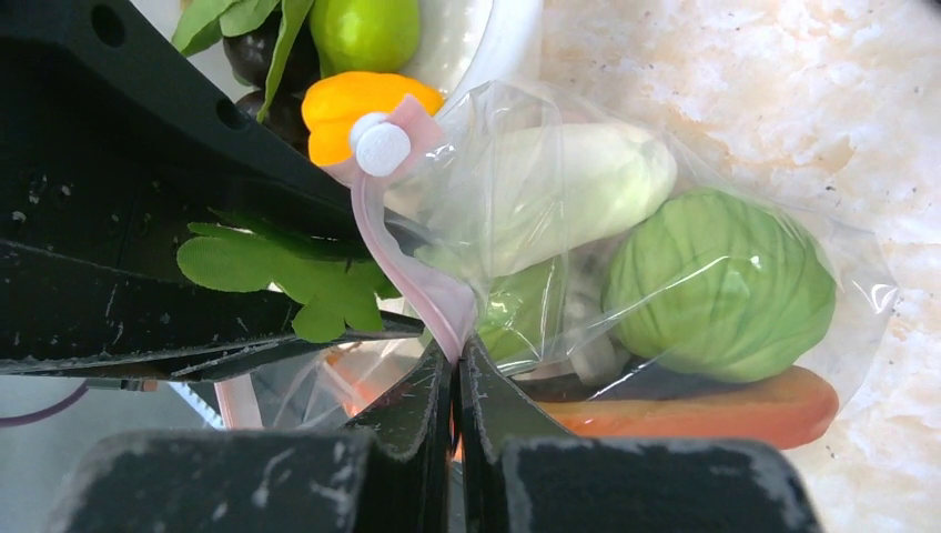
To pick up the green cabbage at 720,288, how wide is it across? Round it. 4 in
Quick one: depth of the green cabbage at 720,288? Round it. 8 in
